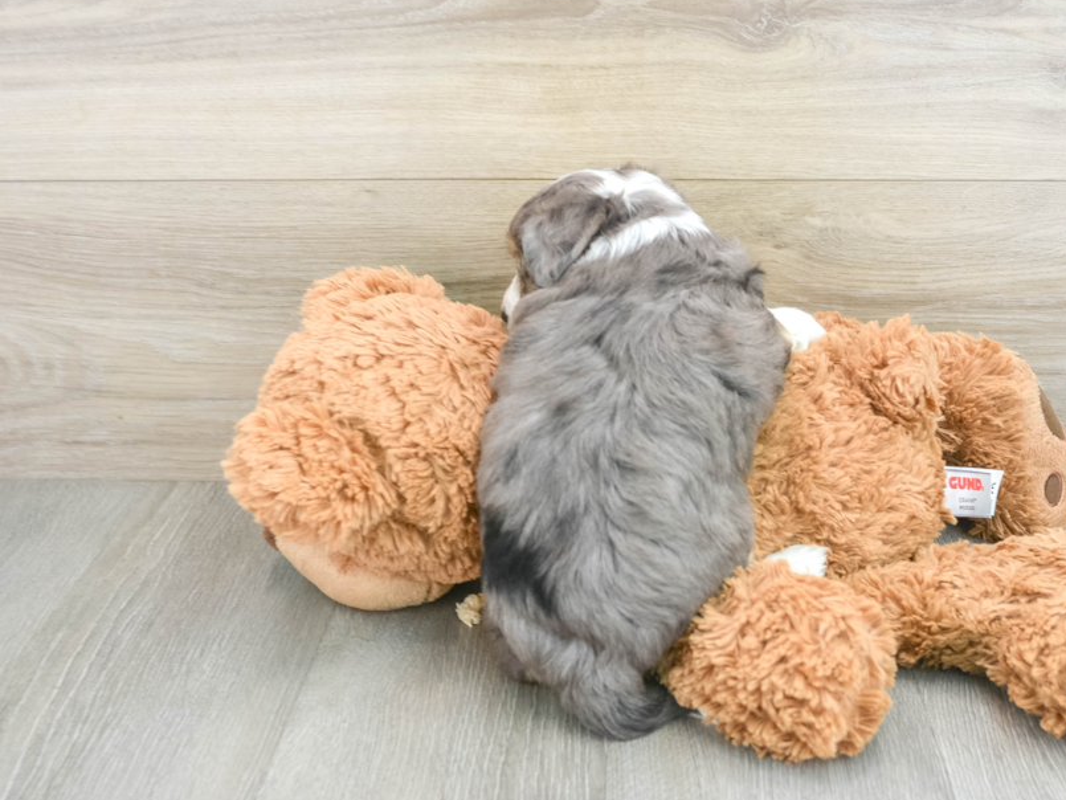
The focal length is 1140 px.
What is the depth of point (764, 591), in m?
0.55
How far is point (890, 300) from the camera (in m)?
0.72
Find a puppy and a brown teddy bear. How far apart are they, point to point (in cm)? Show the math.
Puppy: at (617, 437), depth ≈ 53.8 cm
Brown teddy bear: at (815, 507), depth ≈ 61.8 cm
Gap across the image ≈ 11.2 cm
Depth gap = 61.8 - 53.8 = 8.0 cm
Distance = √(gap across the image² + depth gap²) = √(11.2² + 8.0²) = 13.8 cm
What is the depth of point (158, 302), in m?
0.72
